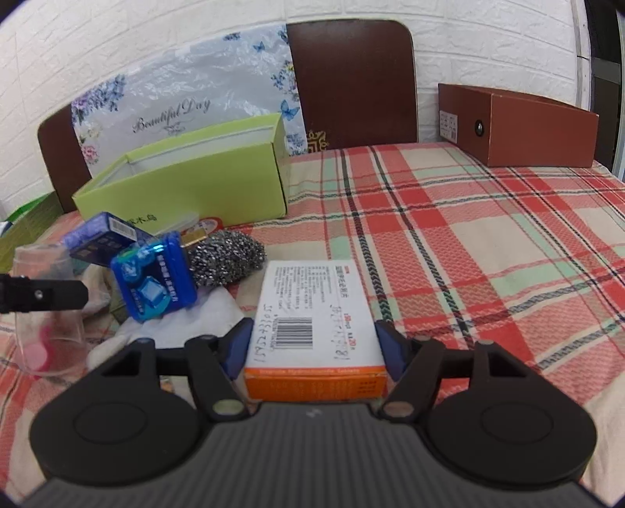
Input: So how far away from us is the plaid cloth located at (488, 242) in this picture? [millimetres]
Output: Somewhere near 238 mm.
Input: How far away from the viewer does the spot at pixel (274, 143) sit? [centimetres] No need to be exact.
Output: Close to 27 cm.
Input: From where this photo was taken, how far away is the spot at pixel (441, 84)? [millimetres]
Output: Looks like 419 mm.
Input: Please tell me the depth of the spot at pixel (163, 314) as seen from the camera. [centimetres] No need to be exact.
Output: Approximately 20 cm.
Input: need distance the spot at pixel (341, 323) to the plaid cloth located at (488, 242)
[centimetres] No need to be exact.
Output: About 19 cm, straight-line.
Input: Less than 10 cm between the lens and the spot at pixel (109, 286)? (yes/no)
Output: No
